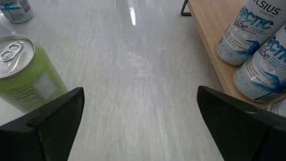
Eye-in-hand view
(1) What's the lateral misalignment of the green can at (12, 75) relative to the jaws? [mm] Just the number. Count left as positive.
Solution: +117
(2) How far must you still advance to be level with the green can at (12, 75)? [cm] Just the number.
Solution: 4.4
